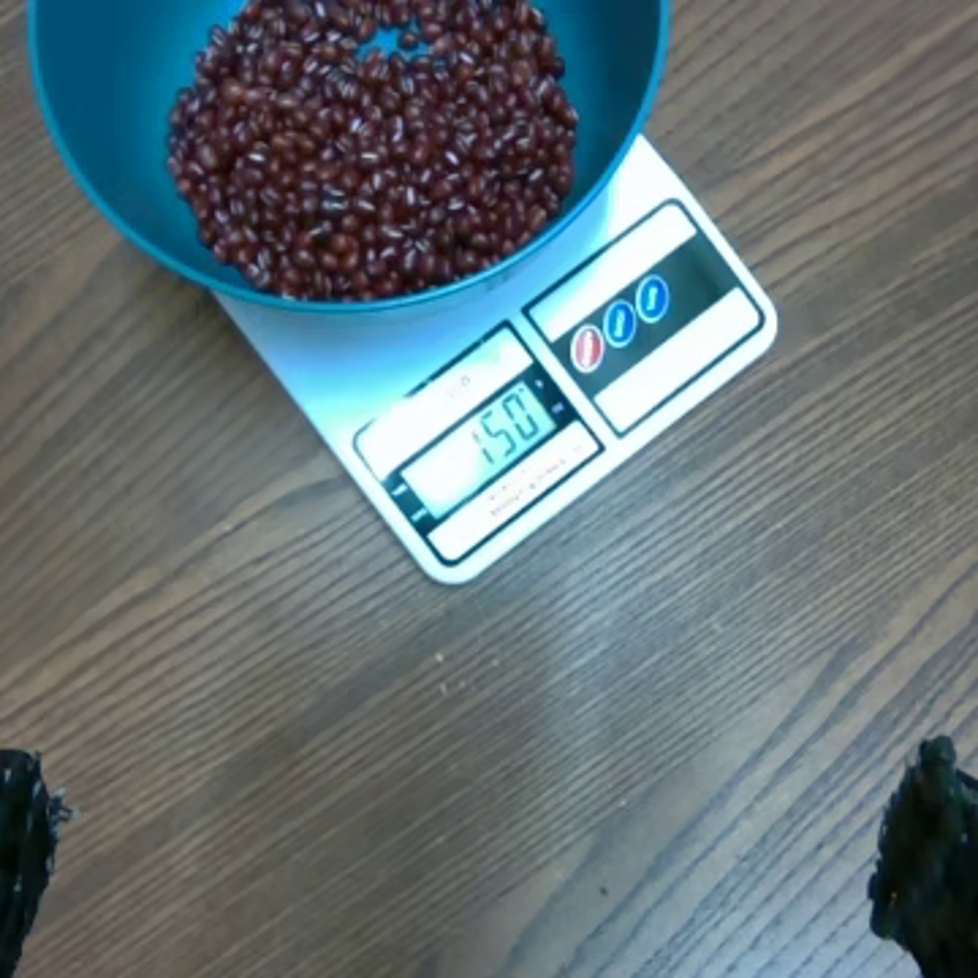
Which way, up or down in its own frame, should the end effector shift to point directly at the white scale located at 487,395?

Down.

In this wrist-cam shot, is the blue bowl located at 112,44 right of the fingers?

No.

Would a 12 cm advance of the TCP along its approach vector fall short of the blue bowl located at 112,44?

Yes.

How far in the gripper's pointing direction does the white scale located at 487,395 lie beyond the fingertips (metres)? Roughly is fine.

0.21 m.

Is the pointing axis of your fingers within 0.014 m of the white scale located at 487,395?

No.

